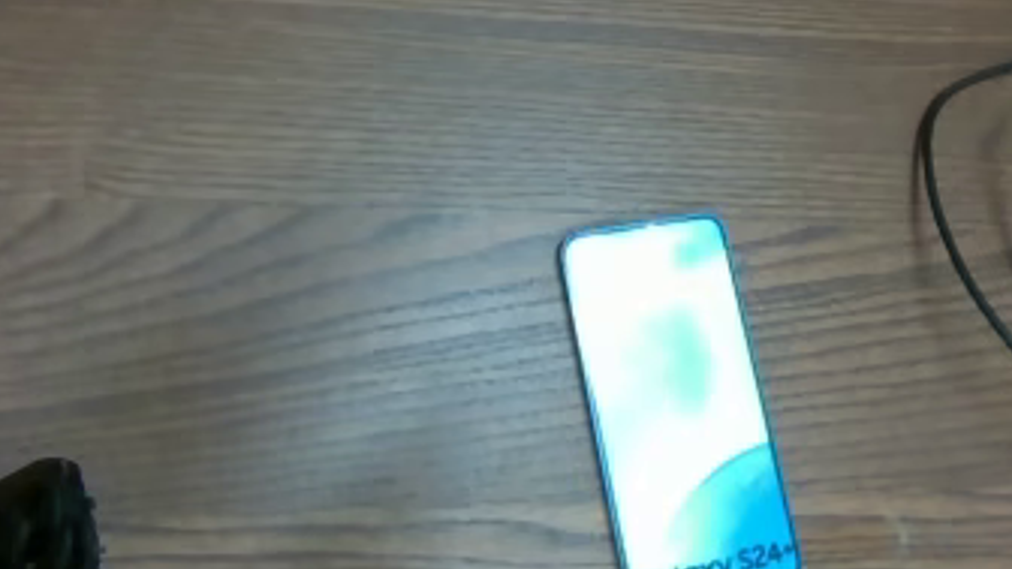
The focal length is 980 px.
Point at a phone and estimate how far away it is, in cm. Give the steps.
Pixel: (691, 465)
Endpoints: (594, 430), (759, 396)
Span in the image = √((759 − 594)² + (430 − 396)²) = 168 px
Real span ≈ 7.3 cm
Depth = focal length × real span ÷ span in the image = 980 × 7.3 ÷ 168 = 42.6 cm
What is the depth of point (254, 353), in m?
0.381
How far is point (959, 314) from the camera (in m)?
0.460
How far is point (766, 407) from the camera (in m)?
0.425
